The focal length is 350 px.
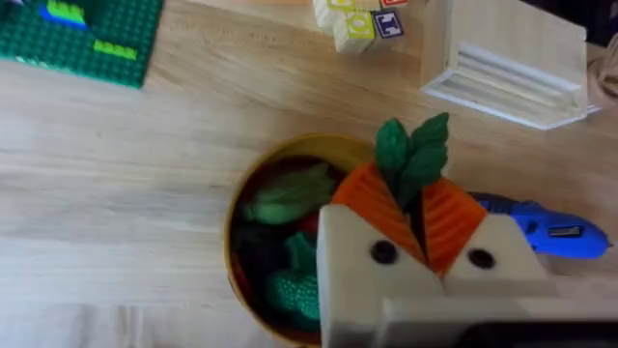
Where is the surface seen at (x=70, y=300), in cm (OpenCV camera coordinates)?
(-17.1, 8.9, 25.5)

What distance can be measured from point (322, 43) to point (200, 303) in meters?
0.291

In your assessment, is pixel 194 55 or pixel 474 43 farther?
pixel 474 43

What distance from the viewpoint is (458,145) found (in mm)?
417

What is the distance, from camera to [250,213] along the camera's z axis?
9.36 inches

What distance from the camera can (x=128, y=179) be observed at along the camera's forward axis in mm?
290

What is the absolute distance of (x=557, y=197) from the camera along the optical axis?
452mm

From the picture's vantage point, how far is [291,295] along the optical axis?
0.214 meters

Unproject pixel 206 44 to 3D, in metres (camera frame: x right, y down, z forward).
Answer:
(-0.099, -0.131, 0.347)

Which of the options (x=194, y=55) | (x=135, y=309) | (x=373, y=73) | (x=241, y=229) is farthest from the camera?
(x=373, y=73)

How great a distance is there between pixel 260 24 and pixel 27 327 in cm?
32.9

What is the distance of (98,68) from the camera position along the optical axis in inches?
11.98

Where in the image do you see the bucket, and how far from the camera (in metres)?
[253,289], 0.226 metres

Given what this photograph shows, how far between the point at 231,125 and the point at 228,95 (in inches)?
1.22

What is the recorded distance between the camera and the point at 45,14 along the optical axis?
0.299 m

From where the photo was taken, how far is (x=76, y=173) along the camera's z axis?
0.279 m

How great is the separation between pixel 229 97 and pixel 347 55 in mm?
147

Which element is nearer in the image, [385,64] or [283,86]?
[283,86]

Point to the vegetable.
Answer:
(413, 153)
